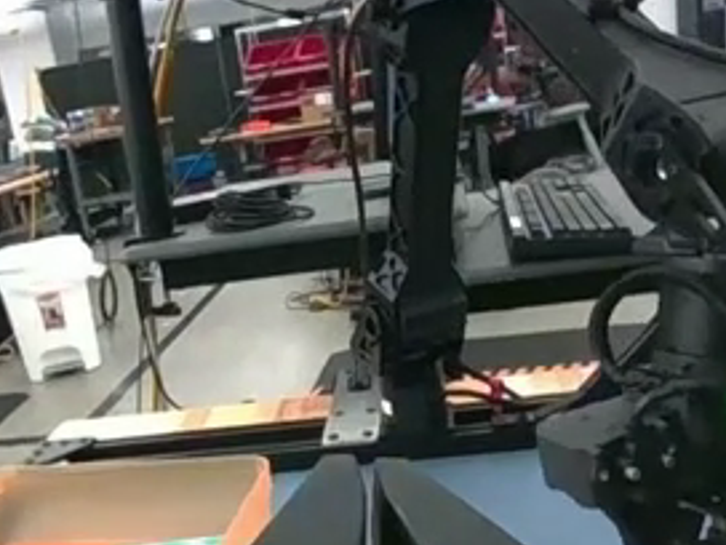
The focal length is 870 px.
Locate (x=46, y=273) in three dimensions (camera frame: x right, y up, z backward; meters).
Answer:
(-1.402, -0.005, -3.729)

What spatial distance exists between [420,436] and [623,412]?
35.4 centimetres

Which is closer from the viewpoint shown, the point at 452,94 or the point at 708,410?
the point at 708,410

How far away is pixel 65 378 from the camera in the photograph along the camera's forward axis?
12.644ft

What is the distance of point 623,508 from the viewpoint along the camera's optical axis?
16.21 inches

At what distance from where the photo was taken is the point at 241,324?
416.0cm

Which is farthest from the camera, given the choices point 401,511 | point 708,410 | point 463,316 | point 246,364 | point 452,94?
point 246,364

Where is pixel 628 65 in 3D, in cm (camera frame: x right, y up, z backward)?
(12.8, 10.0, -44.4)

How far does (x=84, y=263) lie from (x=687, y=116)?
363.3cm

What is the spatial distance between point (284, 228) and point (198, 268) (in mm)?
129

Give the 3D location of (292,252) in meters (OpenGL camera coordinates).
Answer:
(-0.095, 0.025, -1.133)

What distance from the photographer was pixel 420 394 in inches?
29.70

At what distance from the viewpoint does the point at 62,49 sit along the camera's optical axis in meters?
5.406

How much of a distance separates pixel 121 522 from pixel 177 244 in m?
0.565

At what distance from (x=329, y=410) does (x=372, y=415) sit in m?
0.054

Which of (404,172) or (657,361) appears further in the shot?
(404,172)

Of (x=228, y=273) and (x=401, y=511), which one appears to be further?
(x=228, y=273)

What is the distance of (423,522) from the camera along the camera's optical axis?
0.085 metres

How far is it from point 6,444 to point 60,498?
2.797m

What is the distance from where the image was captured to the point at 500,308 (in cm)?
113.2

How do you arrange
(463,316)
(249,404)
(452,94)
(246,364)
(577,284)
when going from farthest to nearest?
1. (246,364)
2. (577,284)
3. (249,404)
4. (463,316)
5. (452,94)

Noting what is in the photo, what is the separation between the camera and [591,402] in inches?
18.77

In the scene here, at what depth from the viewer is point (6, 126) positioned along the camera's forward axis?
17.106ft
